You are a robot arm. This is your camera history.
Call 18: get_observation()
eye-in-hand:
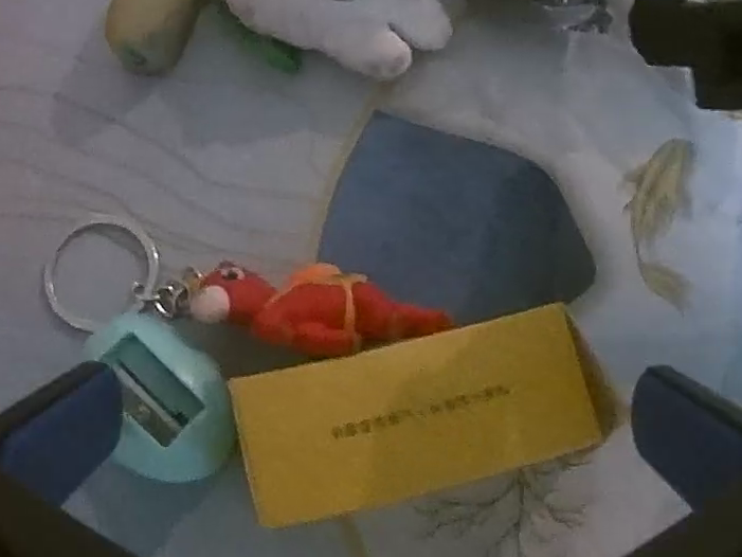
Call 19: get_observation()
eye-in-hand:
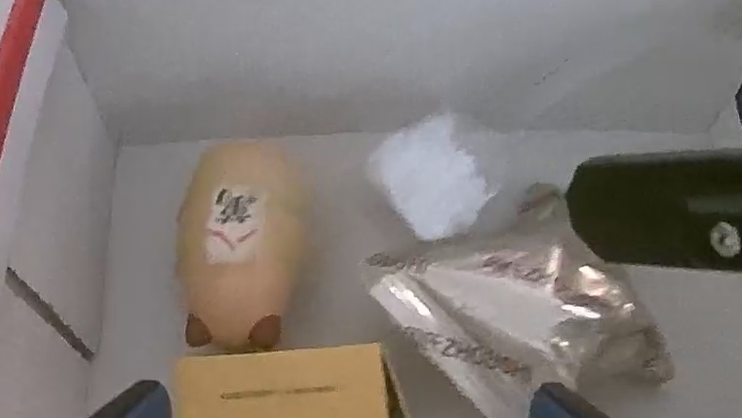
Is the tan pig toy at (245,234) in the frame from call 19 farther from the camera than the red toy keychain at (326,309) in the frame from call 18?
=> yes
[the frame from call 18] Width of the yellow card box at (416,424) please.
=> about 1 inch
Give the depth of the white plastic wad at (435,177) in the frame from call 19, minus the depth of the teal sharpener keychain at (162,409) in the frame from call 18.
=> 4 inches
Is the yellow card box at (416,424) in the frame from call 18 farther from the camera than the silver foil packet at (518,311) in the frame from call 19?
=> no
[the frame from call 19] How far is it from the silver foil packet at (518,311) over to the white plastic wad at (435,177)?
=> about 2 inches
